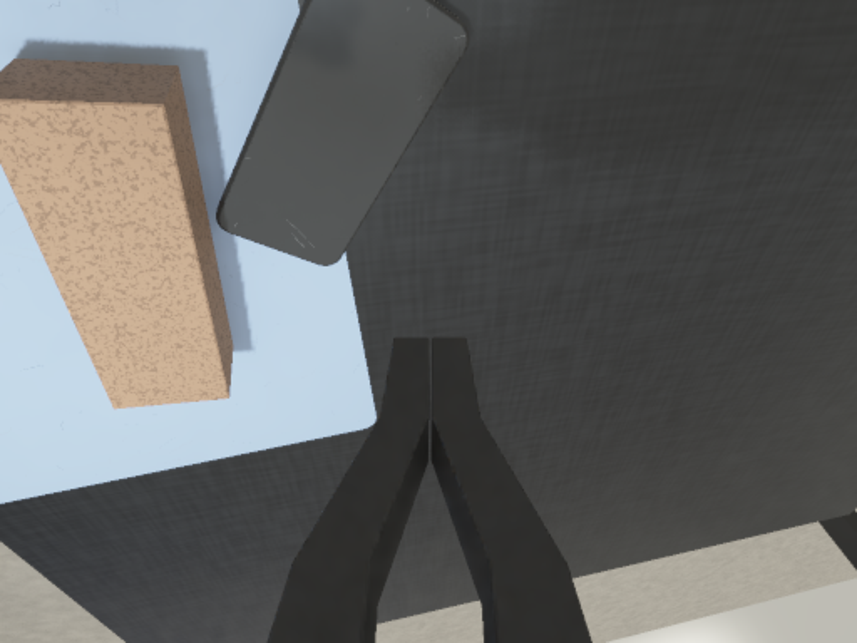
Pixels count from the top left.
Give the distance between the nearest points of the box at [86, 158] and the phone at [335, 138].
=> 0.2 inches.
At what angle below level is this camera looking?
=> 45 deg.
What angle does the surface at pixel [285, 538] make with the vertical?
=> 90 deg.
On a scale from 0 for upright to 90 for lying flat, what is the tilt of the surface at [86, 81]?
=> 0 deg.
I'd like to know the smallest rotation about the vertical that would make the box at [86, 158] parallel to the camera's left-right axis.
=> 84 deg.
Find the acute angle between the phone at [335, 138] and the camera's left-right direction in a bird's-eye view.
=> 57 deg.
